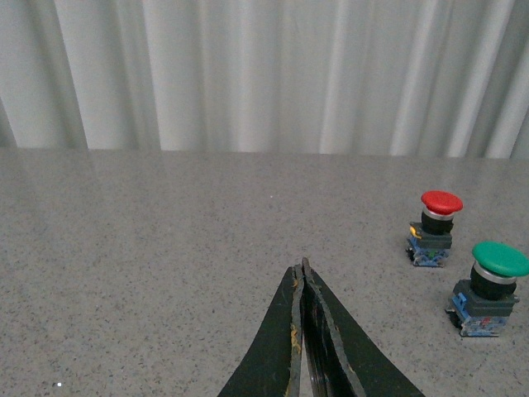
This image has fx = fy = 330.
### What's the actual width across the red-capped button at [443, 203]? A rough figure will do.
36 mm

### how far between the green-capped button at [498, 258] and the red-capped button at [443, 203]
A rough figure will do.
85 mm

